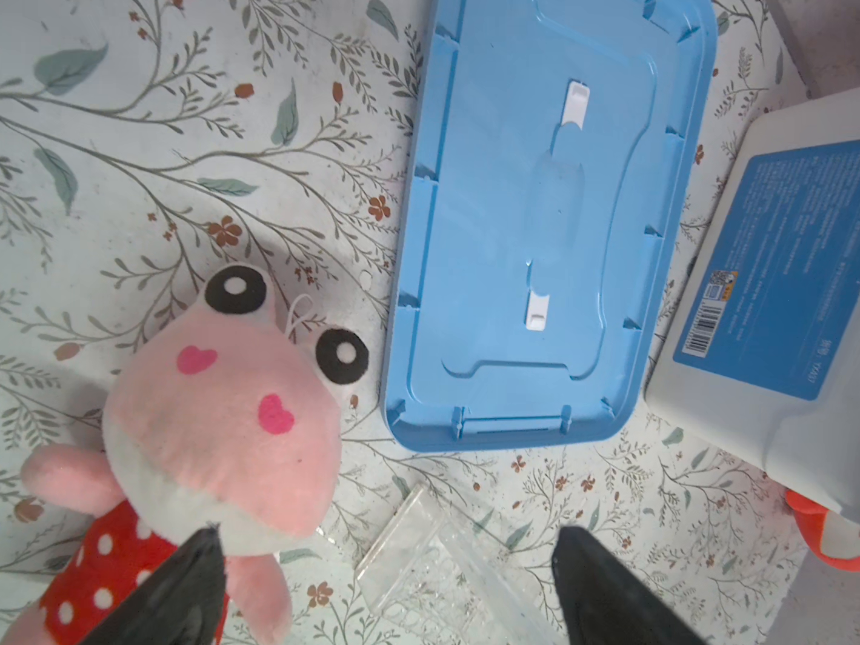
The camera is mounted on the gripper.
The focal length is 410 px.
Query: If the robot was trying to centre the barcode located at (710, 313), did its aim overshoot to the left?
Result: yes
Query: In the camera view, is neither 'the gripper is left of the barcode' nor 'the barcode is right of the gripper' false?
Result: yes
